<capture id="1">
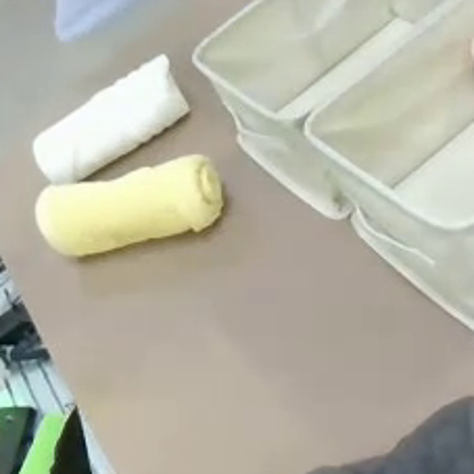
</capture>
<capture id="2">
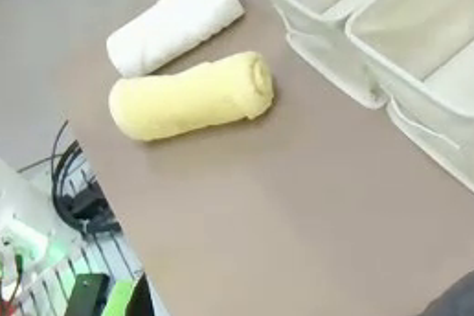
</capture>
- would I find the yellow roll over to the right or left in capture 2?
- left
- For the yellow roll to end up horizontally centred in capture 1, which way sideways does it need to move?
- right
